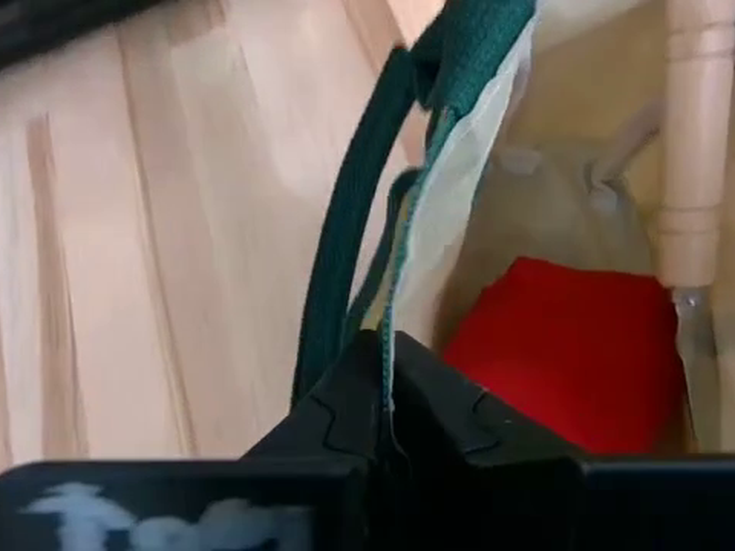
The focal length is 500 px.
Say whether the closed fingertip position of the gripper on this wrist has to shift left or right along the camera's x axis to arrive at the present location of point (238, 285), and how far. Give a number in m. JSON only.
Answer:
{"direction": "left", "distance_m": 0.070}

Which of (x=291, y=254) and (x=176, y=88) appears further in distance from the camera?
(x=176, y=88)

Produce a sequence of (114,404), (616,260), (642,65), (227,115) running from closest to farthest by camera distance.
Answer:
1. (642,65)
2. (616,260)
3. (114,404)
4. (227,115)

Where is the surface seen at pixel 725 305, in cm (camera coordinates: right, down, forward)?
(11.8, 1.0, 16.9)

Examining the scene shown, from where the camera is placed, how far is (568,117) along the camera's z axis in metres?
0.18

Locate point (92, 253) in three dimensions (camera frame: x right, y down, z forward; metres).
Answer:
(-0.151, -0.012, 0.265)

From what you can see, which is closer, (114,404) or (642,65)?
(642,65)

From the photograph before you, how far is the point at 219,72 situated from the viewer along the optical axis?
0.920 ft

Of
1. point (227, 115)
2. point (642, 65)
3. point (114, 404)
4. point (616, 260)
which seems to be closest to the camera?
point (642, 65)

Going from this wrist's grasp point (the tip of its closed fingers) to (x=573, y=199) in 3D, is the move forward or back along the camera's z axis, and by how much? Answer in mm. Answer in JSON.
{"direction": "forward", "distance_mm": 82}

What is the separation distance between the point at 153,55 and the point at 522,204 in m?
0.24

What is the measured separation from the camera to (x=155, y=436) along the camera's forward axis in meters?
0.23

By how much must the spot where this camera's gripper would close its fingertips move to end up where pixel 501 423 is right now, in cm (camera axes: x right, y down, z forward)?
(1.3, 0.2, -4.2)

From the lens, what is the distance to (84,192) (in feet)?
0.91

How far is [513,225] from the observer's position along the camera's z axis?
19.6cm

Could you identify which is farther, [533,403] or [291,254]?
[291,254]

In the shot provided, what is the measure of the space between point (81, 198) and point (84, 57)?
0.10 metres

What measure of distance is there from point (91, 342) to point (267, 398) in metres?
0.10

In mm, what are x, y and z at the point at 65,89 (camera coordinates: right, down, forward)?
(-188, -115, 296)

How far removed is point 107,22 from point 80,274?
16.3 cm

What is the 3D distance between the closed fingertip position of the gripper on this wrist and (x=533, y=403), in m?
0.08

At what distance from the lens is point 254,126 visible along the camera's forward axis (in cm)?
26.8

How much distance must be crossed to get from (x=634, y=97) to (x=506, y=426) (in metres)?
0.15

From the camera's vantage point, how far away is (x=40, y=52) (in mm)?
303

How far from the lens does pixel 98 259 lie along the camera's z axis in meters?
0.26

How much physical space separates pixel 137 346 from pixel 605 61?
0.779ft

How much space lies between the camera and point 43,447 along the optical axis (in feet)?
0.80
